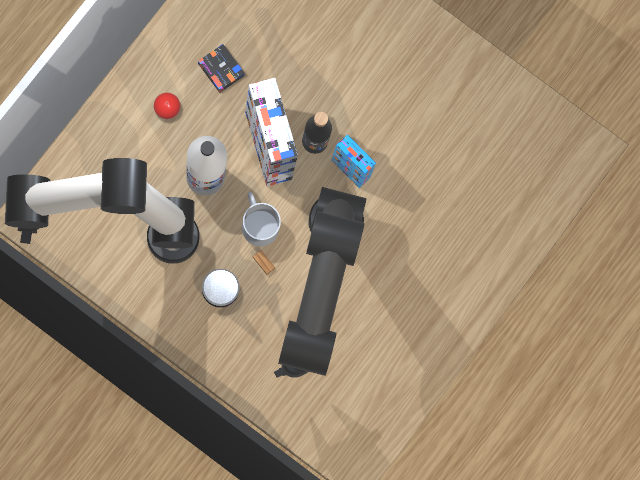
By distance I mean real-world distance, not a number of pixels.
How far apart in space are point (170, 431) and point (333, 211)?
1075 mm

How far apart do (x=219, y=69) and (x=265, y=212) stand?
0.347 m

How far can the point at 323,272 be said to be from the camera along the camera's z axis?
16.513 feet

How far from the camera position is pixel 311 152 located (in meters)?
5.511

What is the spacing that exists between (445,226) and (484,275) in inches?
5.66

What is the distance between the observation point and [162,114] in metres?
5.468

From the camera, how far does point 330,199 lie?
17.521ft

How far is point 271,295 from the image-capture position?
545.4 centimetres

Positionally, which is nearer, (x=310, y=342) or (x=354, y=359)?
(x=310, y=342)

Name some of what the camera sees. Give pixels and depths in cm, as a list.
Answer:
- can (220, 288): 541.5 cm
- mug (260, 223): 547.8 cm

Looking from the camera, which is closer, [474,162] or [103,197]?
[103,197]

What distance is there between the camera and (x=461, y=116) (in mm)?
5556

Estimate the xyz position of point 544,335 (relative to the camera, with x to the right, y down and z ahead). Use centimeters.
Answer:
(57.3, 24.4, 613.0)

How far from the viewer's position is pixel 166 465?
236.70 inches

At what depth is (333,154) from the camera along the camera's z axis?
545.1 centimetres

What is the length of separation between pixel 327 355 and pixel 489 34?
152.8 centimetres

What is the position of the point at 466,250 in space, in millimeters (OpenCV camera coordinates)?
(336, 24, 5501)
